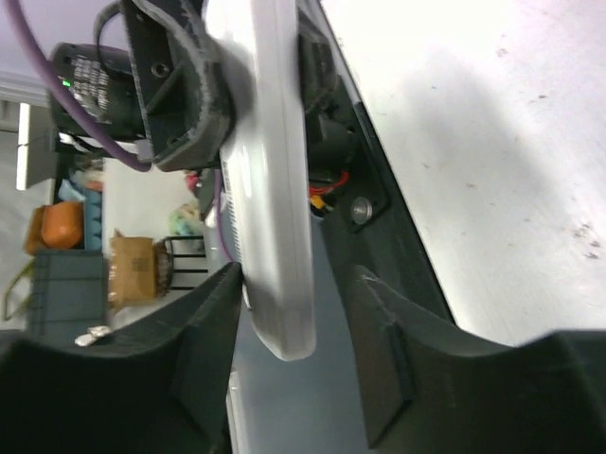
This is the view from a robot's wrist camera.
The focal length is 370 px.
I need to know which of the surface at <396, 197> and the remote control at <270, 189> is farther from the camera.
Probably the surface at <396, 197>.
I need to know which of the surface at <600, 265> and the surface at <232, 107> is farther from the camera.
Probably the surface at <600, 265>.
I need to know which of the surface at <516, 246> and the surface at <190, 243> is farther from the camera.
Probably the surface at <190, 243>.
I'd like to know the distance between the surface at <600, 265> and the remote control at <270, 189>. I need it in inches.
8.9 inches
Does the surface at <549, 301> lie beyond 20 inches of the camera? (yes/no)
no
